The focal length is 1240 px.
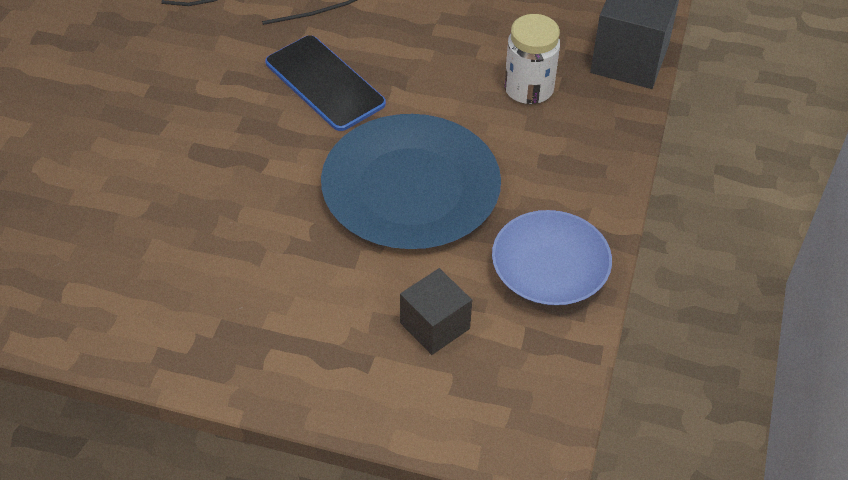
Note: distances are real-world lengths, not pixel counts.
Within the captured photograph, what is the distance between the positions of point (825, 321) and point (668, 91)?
0.54 meters

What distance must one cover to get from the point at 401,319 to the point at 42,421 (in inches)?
42.71

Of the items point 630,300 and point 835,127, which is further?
point 835,127

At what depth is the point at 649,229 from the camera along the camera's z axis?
2.41 m

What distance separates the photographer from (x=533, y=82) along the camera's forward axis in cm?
144.4

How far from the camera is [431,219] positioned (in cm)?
136.1

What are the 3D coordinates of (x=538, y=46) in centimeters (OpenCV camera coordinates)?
(13.0, -21.9, 140.4)

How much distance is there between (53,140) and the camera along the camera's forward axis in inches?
56.34

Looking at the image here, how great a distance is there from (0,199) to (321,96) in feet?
1.25

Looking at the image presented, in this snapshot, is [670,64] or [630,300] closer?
[670,64]

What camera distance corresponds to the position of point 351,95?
4.831 feet

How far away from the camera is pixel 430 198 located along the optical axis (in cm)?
137.9

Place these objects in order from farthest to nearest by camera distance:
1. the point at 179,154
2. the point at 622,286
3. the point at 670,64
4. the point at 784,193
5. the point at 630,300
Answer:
the point at 784,193, the point at 630,300, the point at 670,64, the point at 179,154, the point at 622,286

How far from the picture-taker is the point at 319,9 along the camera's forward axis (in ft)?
5.16

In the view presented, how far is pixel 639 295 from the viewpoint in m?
2.31

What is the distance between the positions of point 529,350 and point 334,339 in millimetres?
199

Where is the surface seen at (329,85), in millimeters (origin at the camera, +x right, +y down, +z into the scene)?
(-113, -185, 1482)
